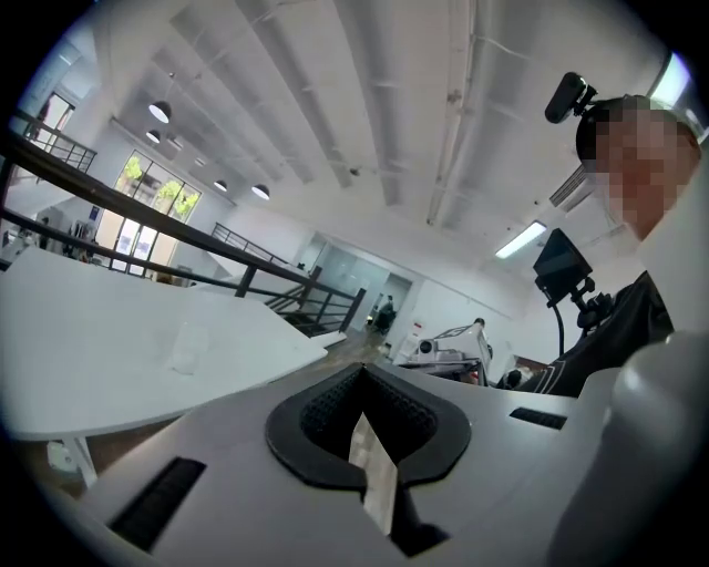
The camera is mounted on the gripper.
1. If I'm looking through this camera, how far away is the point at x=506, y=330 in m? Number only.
3.64
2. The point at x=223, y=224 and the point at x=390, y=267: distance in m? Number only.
8.33
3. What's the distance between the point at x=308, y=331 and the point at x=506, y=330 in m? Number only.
5.03
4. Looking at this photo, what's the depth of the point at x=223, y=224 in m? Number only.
6.71
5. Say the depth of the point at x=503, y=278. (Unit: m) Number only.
3.92
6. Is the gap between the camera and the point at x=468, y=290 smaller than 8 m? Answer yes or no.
yes
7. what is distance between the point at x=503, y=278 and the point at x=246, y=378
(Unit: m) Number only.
5.69
